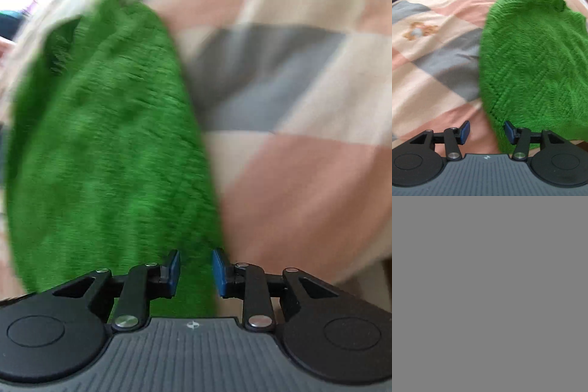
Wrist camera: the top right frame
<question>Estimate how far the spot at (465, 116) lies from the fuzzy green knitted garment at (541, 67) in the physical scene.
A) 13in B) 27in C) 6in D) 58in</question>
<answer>C</answer>
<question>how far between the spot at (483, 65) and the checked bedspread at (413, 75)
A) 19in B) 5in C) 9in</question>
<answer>B</answer>
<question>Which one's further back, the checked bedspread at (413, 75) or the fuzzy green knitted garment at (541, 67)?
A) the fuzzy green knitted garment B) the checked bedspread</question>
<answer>A</answer>
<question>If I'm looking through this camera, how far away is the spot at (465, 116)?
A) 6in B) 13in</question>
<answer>A</answer>
